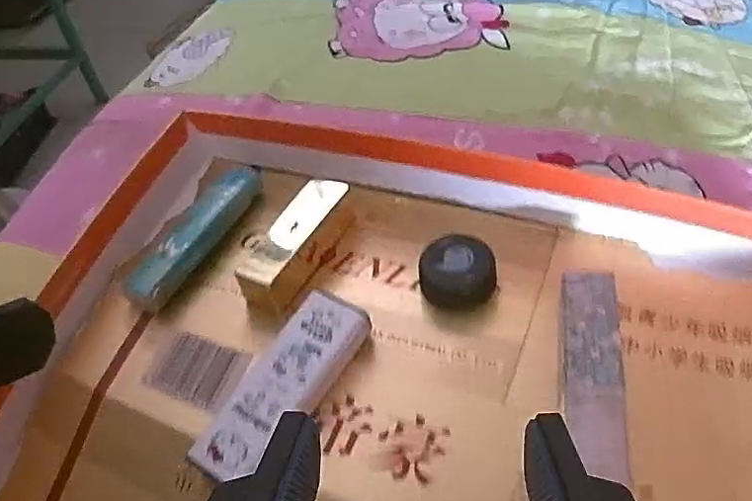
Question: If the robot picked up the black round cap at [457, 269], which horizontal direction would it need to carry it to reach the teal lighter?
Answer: Left

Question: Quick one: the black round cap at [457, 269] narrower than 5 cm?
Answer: Yes

